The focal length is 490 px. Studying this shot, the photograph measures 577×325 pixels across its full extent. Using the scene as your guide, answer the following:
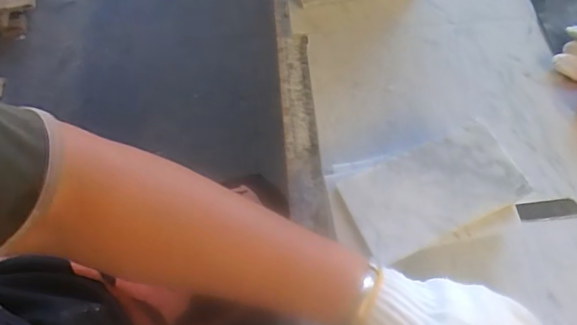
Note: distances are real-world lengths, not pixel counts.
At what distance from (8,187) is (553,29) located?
21.93 inches

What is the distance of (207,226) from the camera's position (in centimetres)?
30.6

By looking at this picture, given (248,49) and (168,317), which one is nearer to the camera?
(168,317)

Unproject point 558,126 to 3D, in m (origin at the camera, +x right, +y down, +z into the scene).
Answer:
(0.287, -0.038, 0.495)

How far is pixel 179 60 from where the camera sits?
52.92 inches

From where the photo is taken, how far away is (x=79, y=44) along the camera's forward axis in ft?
4.469

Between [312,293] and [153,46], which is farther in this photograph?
[153,46]

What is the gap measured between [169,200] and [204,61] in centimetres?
110.8

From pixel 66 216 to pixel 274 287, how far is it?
0.422 feet

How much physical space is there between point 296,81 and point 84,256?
296 mm

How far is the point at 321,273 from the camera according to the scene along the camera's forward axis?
0.324 m

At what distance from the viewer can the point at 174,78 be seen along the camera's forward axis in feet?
4.390

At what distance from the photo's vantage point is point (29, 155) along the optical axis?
0.846 feet

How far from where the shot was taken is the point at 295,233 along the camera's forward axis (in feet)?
1.084

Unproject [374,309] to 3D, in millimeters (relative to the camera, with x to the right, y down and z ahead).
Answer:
(57, 95, 324)

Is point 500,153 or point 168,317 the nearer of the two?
point 500,153

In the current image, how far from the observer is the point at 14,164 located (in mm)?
251

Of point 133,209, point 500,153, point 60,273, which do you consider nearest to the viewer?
point 133,209

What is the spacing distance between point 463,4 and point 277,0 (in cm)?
22.3

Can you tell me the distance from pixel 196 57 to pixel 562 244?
3.627 ft

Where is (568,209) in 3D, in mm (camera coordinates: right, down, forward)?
(270, 45, 453)

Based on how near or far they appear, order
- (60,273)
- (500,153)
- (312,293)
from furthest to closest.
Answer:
1. (60,273)
2. (500,153)
3. (312,293)

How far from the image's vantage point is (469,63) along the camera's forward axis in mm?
525
